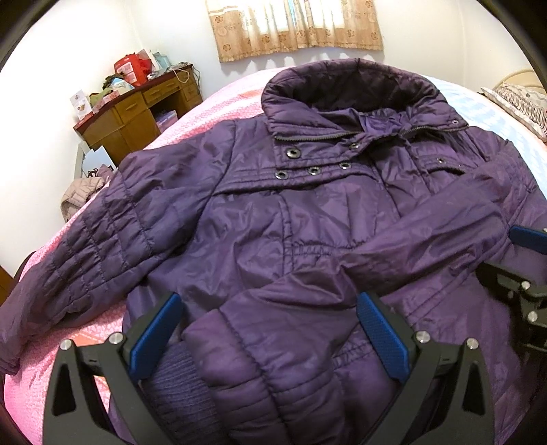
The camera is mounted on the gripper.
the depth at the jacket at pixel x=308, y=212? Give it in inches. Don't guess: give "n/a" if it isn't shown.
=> I'd estimate 5.9 inches.
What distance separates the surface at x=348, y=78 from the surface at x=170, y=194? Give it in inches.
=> I'd say 11.2 inches.
